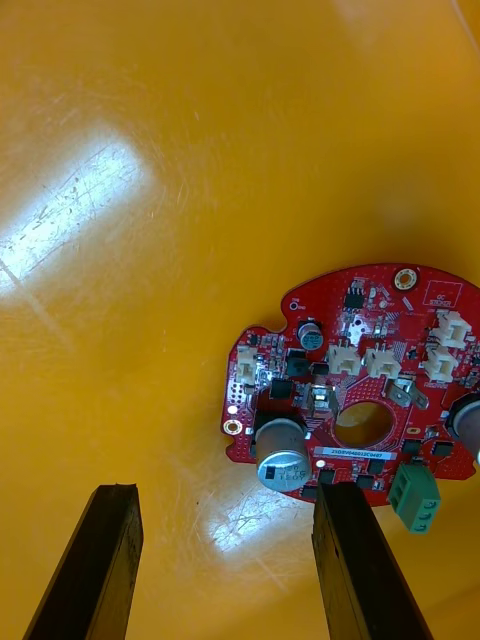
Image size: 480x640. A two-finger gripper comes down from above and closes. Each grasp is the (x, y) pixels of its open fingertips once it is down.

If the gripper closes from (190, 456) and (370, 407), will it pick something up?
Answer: Yes

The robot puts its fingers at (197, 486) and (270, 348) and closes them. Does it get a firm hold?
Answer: No

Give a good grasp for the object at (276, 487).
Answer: [[221, 449], [341, 434]]

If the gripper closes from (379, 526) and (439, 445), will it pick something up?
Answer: Yes

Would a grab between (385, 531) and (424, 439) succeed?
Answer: Yes

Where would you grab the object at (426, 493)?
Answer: [[364, 486], [454, 492]]

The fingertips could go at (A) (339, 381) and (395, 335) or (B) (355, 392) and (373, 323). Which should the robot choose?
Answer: B

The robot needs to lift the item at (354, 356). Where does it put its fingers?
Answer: [[351, 399], [371, 314]]

